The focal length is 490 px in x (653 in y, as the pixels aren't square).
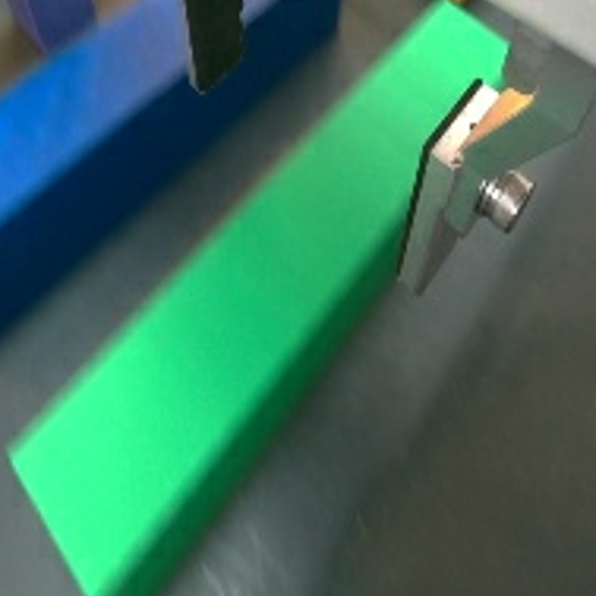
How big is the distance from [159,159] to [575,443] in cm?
15.5

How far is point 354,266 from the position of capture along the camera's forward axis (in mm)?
150

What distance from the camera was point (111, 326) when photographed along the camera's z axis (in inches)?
6.97

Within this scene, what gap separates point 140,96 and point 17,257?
0.059 metres

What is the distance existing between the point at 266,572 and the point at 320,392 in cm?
4.6

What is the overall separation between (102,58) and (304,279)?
10.2cm

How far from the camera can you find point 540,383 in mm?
142

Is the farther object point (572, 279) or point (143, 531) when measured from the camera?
point (572, 279)

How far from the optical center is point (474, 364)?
0.163 meters

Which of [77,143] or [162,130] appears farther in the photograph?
[162,130]

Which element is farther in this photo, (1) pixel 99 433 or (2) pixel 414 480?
(2) pixel 414 480

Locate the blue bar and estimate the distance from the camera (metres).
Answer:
[93,121], 0.164 metres

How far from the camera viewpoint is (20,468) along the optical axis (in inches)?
4.80

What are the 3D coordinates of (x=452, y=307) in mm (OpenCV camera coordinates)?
(58, 2, 189)

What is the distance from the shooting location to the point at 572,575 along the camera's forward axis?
0.347ft

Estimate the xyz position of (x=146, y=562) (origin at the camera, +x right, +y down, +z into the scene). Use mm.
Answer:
(-38, 50, 125)

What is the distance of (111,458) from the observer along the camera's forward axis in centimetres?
12.4

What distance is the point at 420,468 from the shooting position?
0.148m
